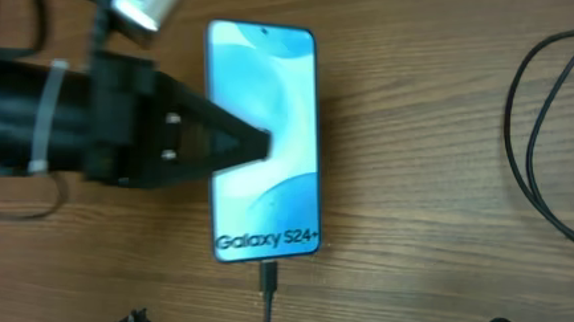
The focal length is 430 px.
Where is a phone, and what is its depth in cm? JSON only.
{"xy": [260, 54], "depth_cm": 28.3}
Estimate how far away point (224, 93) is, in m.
0.276
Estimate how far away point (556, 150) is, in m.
0.351
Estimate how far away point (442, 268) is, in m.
0.366
